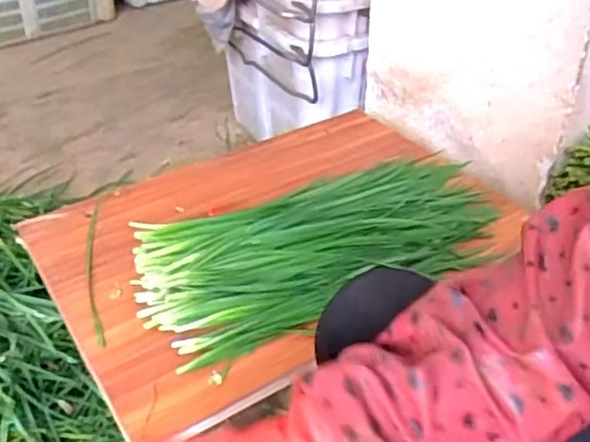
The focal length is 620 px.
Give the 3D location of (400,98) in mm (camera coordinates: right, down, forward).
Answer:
(177, -207, 1049)

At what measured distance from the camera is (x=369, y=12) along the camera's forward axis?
42.10 inches

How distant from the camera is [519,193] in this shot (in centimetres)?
92.7

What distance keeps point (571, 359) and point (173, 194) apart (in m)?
0.586

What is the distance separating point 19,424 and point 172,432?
31.7cm

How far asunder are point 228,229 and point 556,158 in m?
0.471

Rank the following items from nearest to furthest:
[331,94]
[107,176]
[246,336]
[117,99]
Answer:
[246,336], [331,94], [107,176], [117,99]

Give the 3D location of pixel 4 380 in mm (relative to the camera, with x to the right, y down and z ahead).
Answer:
(-352, 194, 755)

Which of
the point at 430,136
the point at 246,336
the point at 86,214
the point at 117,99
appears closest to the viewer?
the point at 246,336

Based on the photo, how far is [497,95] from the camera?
0.869 m

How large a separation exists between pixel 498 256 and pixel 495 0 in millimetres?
339

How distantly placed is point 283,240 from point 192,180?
22.4cm

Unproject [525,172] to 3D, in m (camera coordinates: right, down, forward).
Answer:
(0.333, -0.070, 0.901)

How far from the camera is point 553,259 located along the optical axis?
0.329 metres

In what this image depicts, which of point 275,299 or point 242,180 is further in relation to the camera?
point 242,180

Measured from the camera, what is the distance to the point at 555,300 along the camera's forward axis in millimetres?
319

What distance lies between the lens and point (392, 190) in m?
0.765

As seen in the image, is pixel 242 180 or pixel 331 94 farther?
pixel 331 94

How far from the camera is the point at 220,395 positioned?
0.572 meters

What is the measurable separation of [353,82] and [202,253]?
1.995 feet

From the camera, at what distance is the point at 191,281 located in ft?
1.996

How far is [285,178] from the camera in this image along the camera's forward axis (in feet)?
2.786

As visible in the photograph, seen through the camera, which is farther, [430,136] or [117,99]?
[117,99]
